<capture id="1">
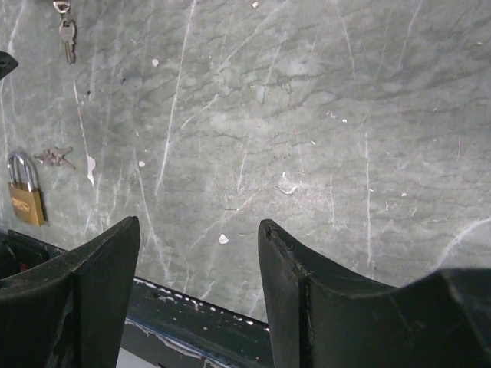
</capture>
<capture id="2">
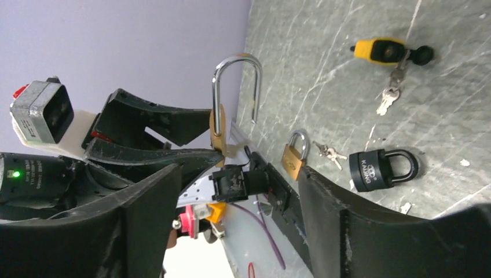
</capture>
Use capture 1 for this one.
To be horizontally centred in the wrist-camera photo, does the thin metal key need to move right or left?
Right

